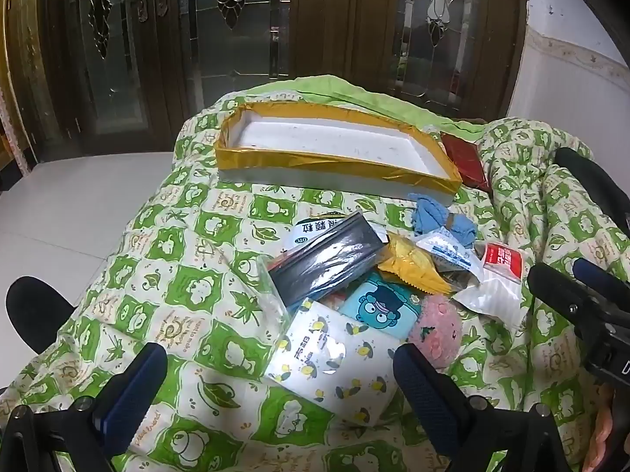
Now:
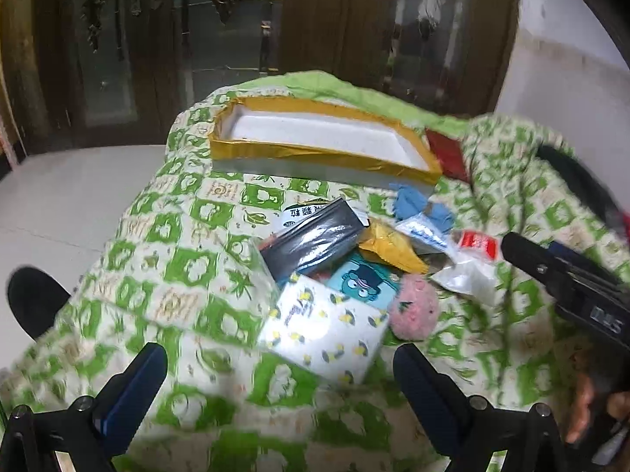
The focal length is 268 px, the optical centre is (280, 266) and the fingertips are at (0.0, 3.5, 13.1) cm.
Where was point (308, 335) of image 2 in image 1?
[321, 369]
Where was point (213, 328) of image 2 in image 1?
[217, 358]
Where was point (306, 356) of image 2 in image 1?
[318, 391]
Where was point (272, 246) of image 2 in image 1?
[283, 266]
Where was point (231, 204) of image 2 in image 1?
[238, 218]
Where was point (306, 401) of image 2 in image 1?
[317, 439]
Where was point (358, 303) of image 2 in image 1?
[378, 334]
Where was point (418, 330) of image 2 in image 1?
[440, 358]
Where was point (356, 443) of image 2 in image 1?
out of view
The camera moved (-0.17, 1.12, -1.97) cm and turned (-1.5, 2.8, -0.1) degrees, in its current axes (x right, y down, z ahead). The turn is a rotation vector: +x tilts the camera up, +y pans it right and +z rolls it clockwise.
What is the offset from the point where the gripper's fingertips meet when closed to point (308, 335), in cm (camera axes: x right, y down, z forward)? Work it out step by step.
Match in image 1: (321, 369)
Lens distortion: too large to triangulate
Depth by eye: about 16.5 cm
Right of the camera: about 1.7 cm
Down from the camera: about 4.4 cm
From the fingertips = (right, down, depth) - fingertips = (1.7, 4.4, 16.5) - (0.0, 3.5, 13.1) = (1.7, 0.9, 3.4) cm
Is that point where the fingertips would close? no
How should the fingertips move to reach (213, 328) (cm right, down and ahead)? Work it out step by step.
Match in image 1: (217, 358)
Lens distortion: too large to triangulate
Depth by eye: about 18.1 cm
Right of the camera: about -4.7 cm
Down from the camera: about 4.4 cm
From the fingertips = (right, down, depth) - fingertips = (-4.7, 4.4, 18.1) - (0.0, 3.5, 13.1) = (-4.7, 0.9, 5.0) cm
Is that point where the fingertips would close? no
